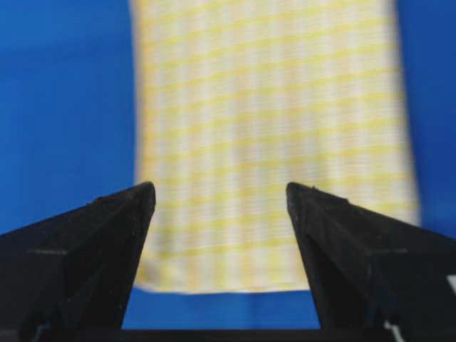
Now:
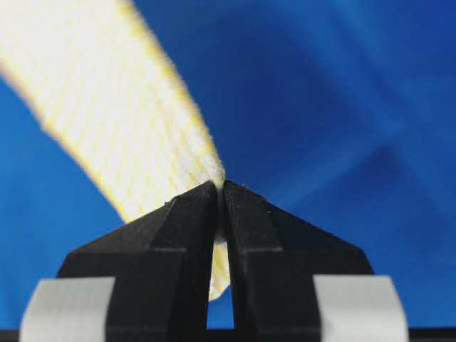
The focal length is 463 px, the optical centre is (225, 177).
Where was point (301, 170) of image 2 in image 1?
out of view
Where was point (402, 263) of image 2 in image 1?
out of view
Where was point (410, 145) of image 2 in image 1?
out of view
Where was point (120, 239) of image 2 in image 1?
on the gripper
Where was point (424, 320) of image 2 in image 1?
out of view
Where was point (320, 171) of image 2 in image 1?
out of view
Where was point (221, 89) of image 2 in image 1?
out of view
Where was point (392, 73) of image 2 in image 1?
out of view
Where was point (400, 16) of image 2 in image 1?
out of view
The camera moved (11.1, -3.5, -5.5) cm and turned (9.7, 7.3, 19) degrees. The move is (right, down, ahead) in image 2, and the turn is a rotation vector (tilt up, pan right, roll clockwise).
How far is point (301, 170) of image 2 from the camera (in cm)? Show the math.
In image 1: out of view, so can't triangulate
Depth ≈ 28.9 cm
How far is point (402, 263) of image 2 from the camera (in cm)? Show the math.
In image 1: out of view, so can't triangulate
Depth ≈ 26.1 cm
